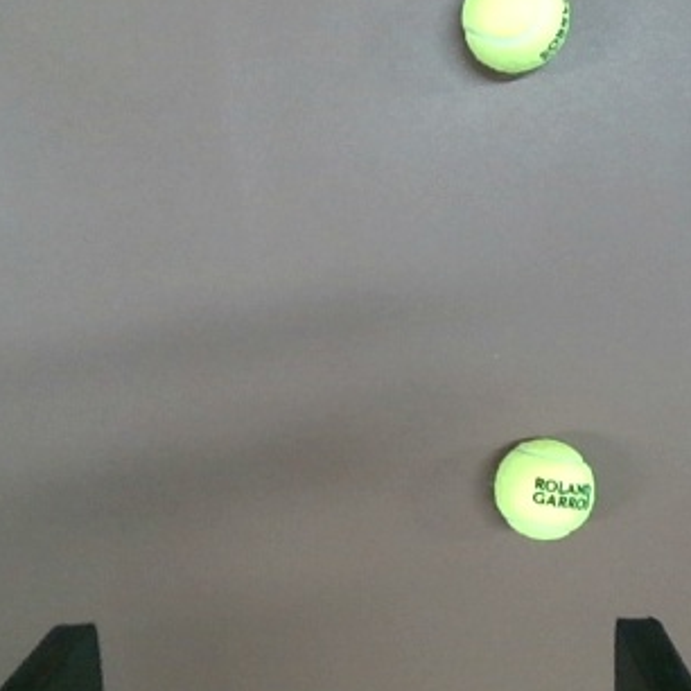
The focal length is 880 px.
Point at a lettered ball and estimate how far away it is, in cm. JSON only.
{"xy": [543, 488], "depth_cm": 57.9}
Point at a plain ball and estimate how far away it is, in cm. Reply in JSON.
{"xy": [515, 14], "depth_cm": 52.6}
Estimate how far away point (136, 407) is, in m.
0.633
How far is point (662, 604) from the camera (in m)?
0.656
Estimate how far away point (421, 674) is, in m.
0.668
